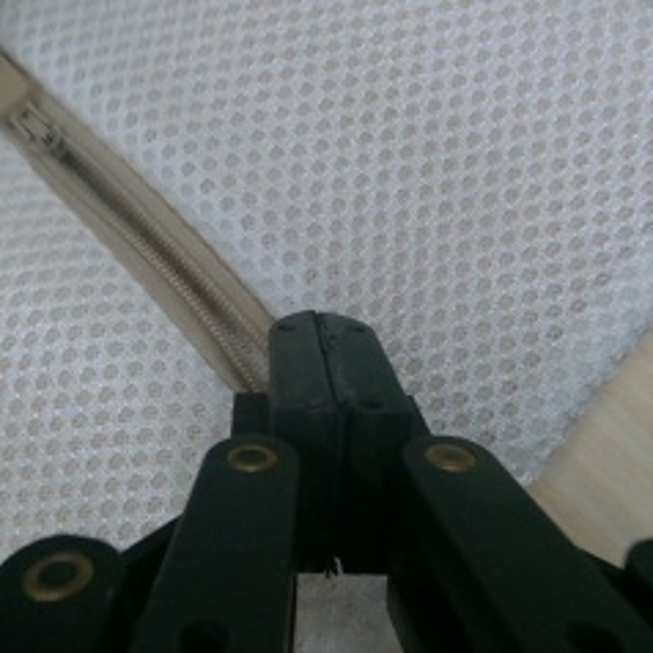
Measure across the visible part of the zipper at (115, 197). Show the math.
True size ≈ 1.5 cm
Endpoints: (86, 224), (139, 176)
Apparent size = √((139 − 86)² + (224 − 176)²) = 72 px
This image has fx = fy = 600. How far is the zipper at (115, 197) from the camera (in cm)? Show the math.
Distance = focal length × true size / apparent size = 600 × 1.5 / 72 = 12.5 cm
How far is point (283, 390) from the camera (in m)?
0.079
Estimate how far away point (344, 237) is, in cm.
11.9
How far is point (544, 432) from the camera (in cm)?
10.9
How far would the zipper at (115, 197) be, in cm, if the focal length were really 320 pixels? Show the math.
Distance = focal length × true size / apparent size = 320 × 1.5 / 72 = 6.7 cm
